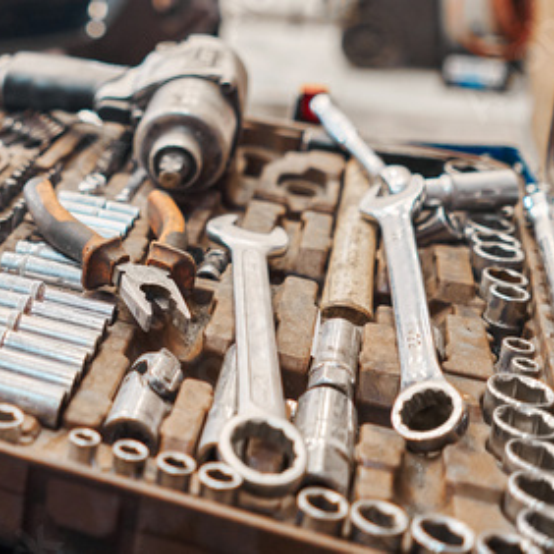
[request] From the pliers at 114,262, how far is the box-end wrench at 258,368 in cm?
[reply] 8.4 centimetres
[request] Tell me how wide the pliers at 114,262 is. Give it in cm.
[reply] 4.5 centimetres
